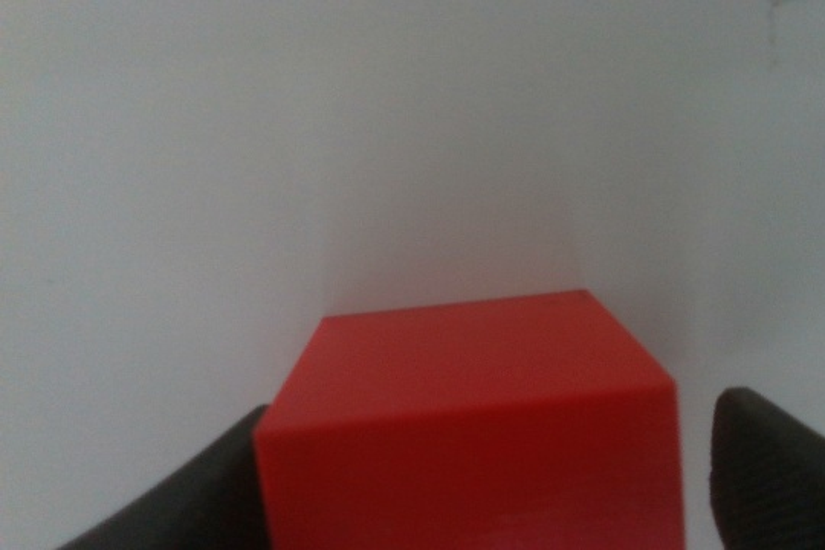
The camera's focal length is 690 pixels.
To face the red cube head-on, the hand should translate 7 millimetres to the left and 19 millimetres up.
